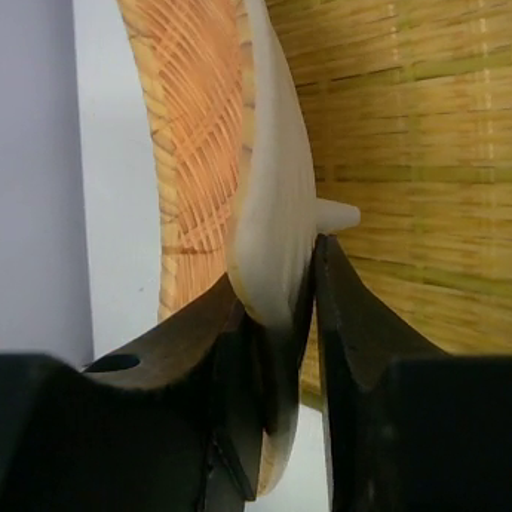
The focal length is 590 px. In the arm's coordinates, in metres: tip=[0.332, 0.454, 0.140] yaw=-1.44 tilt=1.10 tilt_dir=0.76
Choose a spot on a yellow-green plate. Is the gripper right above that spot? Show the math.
Yellow-green plate: pixel (462, 82)
Spot straight below the gripper: (446, 224)
Error right in the picture ≈ 0.008 m
Error up in the picture ≈ 0.044 m
Picture right, in the arm's axes = (cos(yaw), sin(yaw)) = (cos(-1.44), sin(-1.44)) = (0.130, -0.991)
Picture up, in the arm's axes = (-sin(yaw), cos(yaw)) = (0.991, 0.130)
Move = error right × picture right + error up × picture up = 0.008 × (0.130, -0.991) + 0.044 × (0.991, 0.130) = (0.045, -0.002) m
Target = tip + move = (0.332, 0.454) + (0.045, -0.002) = (0.377, 0.452) m
Distance to move = √(0.045² + (-0.002)²) = 0.045 m
Lined up (within 0.02 m)? 0.045 ≥ 0.02, so no
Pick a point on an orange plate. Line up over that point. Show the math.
Orange plate: pixel (202, 112)
Spot straight below the gripper: (446, 224)
Error right in the picture ≈ -0.108 m
Error up in the picture ≈ 0.040 m
Picture right, in the arm's axes = (cos(yaw), sin(yaw)) = (cos(-1.44), sin(-1.44)) = (0.130, -0.991)
Picture up, in the arm's axes = (-sin(yaw), cos(yaw)) = (0.991, 0.130)
Move = error right × picture right + error up × picture up = -0.108 × (0.130, -0.991) + 0.040 × (0.991, 0.130) = (0.026, 0.112) m
Target = tip + move = (0.332, 0.454) + (0.026, 0.112) = (0.358, 0.566) m
Distance to move = √(0.026² + 0.112²) = 0.115 m
Lined up before moving (within 0.02 m)? 0.115 ≥ 0.02, so no
